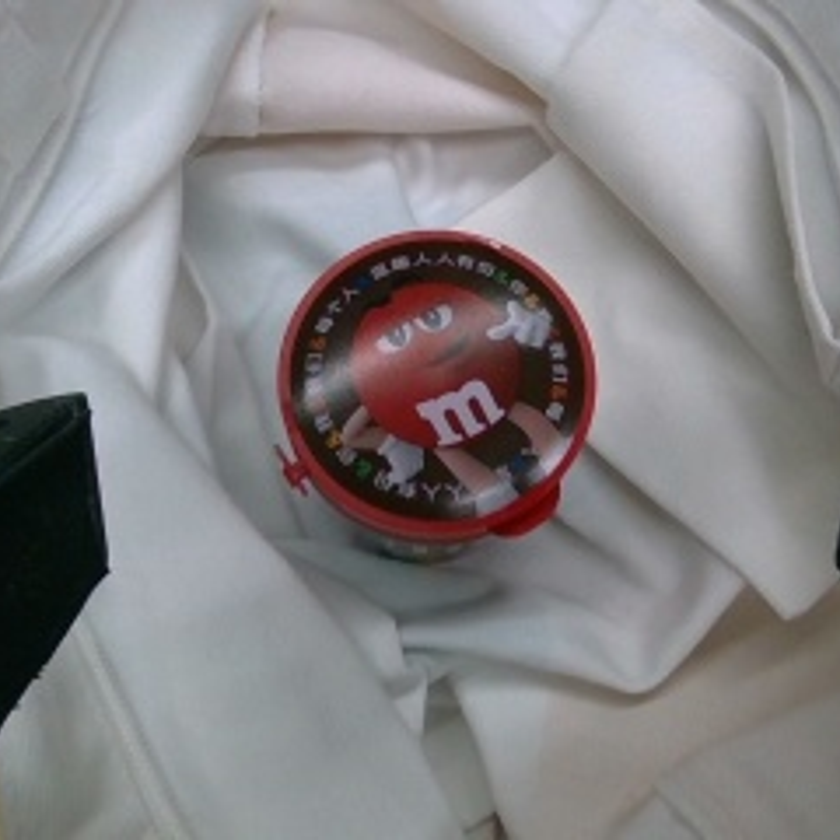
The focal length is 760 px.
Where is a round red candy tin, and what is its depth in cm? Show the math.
Position in the image: (435, 369)
Edges: (281, 395), (593, 395)
Span in pixels = 593 − 281 = 312 px
Physical span ≈ 6.2 cm
Depth = focal length × physical span ÷ span in pixels = 760 × 6.2 ÷ 312 = 15.1 cm
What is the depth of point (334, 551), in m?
0.206
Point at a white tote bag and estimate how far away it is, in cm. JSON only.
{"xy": [624, 677], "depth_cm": 18.9}
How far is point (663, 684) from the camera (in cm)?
19.7
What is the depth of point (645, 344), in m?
0.231
